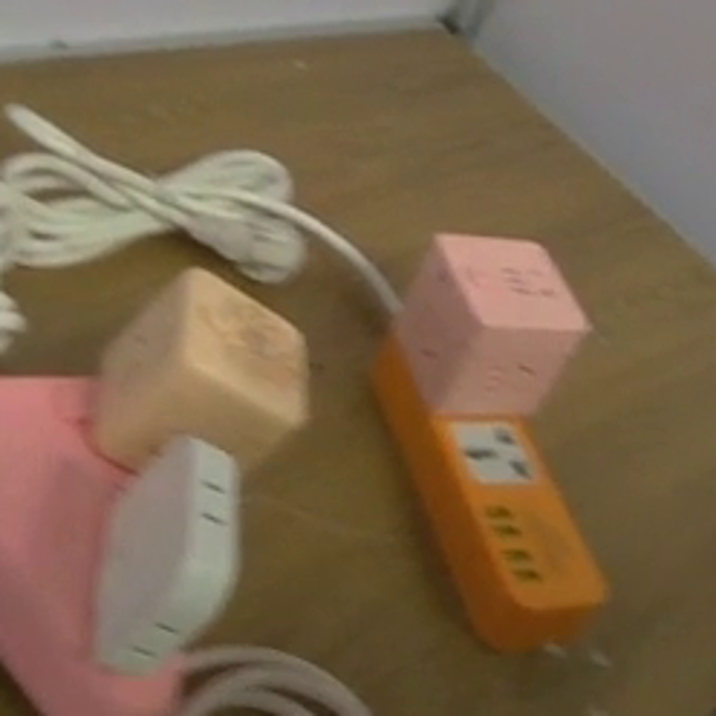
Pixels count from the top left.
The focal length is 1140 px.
With the gripper camera view in mind, would the pink socket block at (492,321) be narrower than 4 cm? -> No
Which way sideways should the pink socket block at (492,321) move so that it sits halfway across the photo horizontally? -> Left
